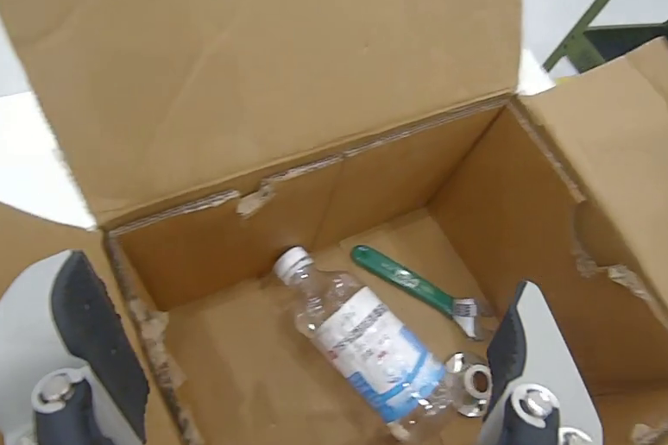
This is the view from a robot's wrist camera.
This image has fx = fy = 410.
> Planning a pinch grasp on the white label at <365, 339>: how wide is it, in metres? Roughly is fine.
~0.06 m
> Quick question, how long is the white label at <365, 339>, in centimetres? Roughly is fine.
~9 cm
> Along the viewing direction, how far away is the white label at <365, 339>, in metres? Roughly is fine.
~0.30 m
